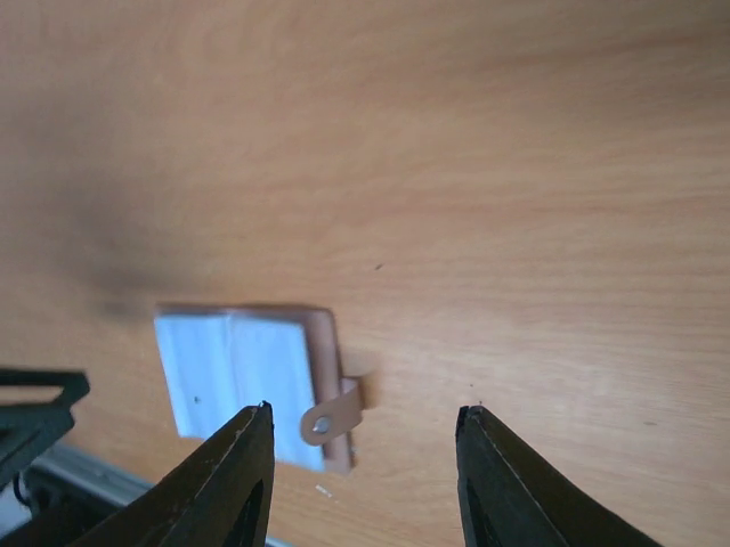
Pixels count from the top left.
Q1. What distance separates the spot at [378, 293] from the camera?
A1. 242 millimetres

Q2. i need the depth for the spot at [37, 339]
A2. 442 millimetres

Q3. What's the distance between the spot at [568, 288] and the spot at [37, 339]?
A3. 486 millimetres

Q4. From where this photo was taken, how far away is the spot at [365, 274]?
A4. 243 millimetres

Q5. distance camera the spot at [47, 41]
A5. 331 millimetres

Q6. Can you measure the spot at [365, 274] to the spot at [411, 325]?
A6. 37 millimetres

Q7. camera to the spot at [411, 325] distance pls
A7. 236 millimetres

